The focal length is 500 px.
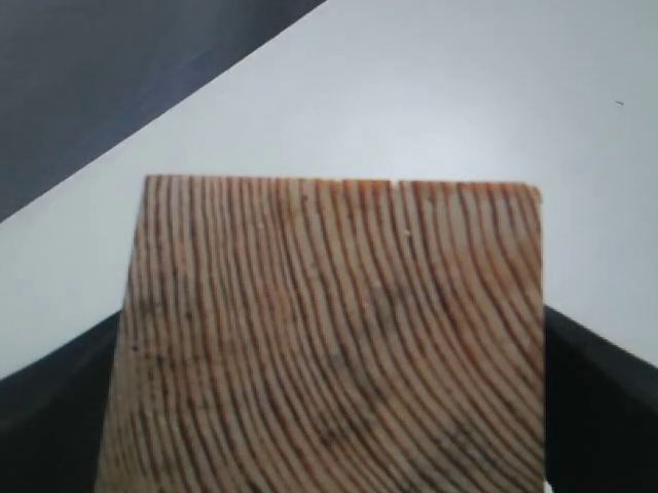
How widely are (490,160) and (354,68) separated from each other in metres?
0.170

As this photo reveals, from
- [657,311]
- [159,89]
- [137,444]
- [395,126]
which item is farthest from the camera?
[159,89]

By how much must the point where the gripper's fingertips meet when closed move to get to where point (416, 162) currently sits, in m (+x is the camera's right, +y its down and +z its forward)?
(0.080, -0.087, 0.340)

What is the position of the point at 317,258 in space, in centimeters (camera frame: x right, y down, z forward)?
(-0.2, 0.6, 8.3)

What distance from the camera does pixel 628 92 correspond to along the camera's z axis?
48.4 cm

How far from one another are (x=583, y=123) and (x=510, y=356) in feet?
1.498

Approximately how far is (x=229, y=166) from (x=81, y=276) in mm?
156

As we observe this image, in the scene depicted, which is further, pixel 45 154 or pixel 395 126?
pixel 45 154

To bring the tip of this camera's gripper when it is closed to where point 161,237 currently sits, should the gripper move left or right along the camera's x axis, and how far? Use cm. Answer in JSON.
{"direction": "left", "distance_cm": 2.9}

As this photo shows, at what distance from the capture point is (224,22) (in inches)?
38.36

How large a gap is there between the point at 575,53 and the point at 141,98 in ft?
2.458

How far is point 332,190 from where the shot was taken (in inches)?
3.41

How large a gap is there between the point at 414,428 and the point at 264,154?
1.397ft

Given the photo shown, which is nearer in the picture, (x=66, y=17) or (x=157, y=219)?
(x=157, y=219)

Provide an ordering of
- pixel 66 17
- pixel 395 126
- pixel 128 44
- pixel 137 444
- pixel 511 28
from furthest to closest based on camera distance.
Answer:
pixel 128 44 > pixel 66 17 > pixel 511 28 > pixel 395 126 > pixel 137 444

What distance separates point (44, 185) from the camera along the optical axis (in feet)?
3.072

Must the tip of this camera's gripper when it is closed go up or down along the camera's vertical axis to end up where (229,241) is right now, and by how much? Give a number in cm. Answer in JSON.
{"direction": "up", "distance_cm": 2.9}

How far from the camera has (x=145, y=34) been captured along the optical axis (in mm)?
886

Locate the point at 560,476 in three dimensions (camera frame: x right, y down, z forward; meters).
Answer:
(0.042, 0.045, 0.092)

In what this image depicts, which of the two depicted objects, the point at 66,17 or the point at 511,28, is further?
the point at 66,17

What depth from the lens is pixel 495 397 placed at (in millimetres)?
78

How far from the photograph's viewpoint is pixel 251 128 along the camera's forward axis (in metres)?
0.490

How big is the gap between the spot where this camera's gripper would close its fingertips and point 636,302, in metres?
0.355

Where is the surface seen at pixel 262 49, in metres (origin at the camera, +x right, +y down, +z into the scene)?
(-0.069, -0.185, 0.541)

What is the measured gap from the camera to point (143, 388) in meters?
0.079

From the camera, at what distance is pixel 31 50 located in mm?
776

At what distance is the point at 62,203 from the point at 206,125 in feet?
0.485
